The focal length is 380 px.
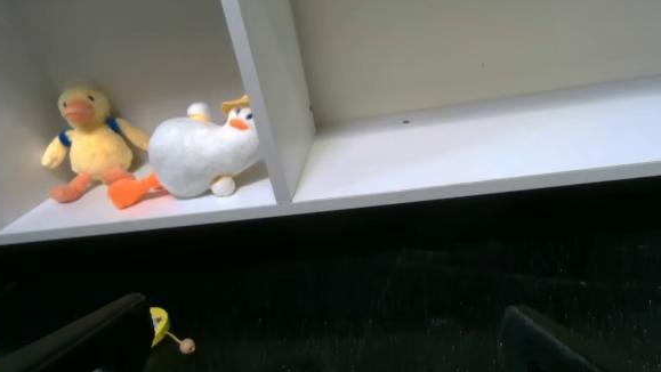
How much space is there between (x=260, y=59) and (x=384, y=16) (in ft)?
0.693

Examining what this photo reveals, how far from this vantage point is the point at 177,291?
1.263 ft

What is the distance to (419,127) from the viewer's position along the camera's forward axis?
42.8 centimetres

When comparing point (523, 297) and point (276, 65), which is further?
point (276, 65)

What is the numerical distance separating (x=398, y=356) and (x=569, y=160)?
0.205 m

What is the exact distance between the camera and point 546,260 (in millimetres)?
326

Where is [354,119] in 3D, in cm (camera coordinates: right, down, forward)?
(3.1, -8.8, 49.2)

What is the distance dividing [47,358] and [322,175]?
29.7 cm

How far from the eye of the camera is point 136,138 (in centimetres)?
46.6

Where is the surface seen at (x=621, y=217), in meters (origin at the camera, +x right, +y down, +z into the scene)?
(0.279, 0.030, 0.355)

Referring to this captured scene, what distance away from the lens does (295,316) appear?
0.325 meters

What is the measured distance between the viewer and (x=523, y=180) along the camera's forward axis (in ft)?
0.952

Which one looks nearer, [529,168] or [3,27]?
[529,168]

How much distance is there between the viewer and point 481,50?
445 mm

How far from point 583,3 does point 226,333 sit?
50.9 centimetres

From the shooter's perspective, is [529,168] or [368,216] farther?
[368,216]

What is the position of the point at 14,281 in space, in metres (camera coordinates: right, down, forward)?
(-0.395, 0.119, 0.462)

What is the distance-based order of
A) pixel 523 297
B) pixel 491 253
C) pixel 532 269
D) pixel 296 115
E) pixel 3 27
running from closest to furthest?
pixel 523 297 → pixel 532 269 → pixel 491 253 → pixel 296 115 → pixel 3 27

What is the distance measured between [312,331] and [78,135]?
0.346 m

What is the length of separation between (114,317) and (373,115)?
43.9cm

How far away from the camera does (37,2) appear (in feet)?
1.408

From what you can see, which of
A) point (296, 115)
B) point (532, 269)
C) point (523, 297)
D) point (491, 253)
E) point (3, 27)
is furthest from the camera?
point (3, 27)

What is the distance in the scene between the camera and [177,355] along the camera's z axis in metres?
0.312
